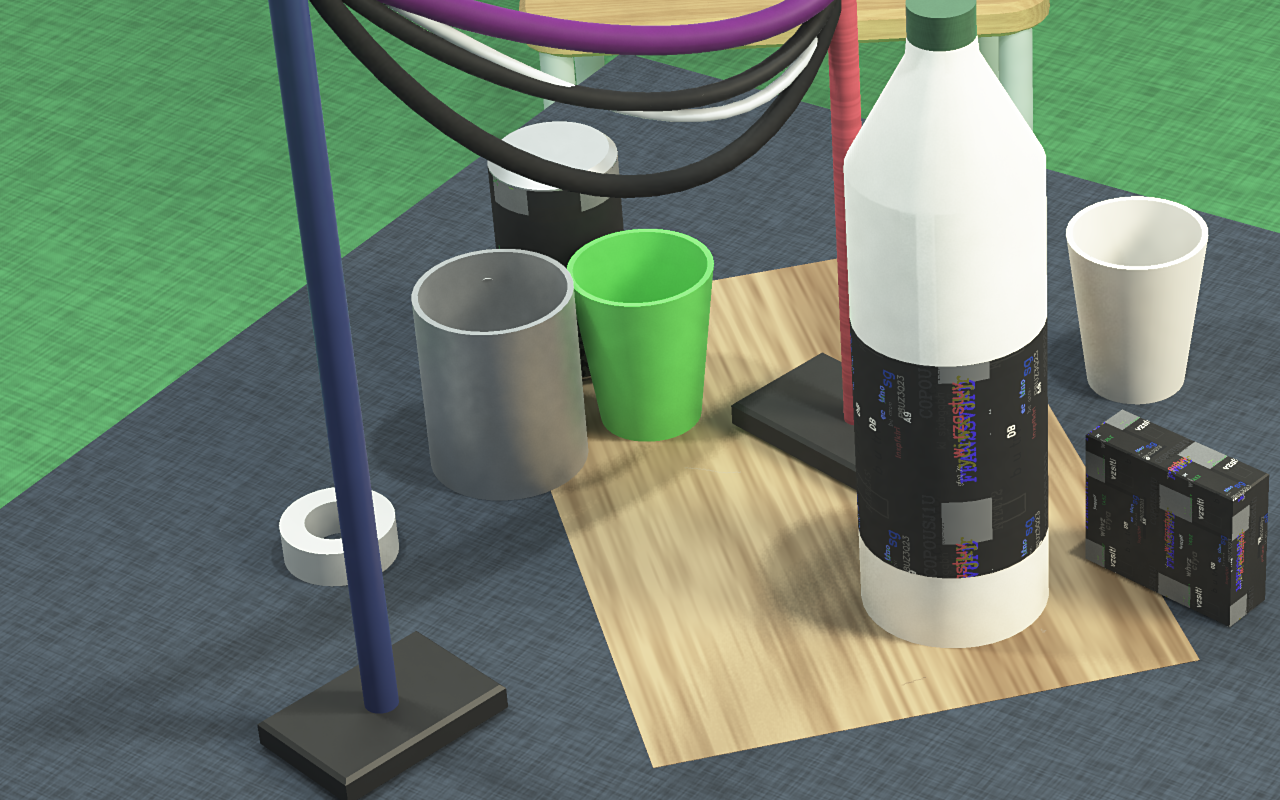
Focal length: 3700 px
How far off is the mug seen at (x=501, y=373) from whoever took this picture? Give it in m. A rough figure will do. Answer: 1.8
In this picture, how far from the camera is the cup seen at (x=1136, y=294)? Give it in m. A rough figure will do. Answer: 1.8
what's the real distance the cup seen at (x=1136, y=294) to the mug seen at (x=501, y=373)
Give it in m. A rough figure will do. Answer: 0.3
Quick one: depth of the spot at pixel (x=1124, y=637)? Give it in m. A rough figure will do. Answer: 1.7
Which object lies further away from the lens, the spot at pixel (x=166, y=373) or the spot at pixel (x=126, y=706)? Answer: spot at pixel (x=166, y=373)
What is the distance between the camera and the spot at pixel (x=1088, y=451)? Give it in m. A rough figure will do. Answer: 1.7
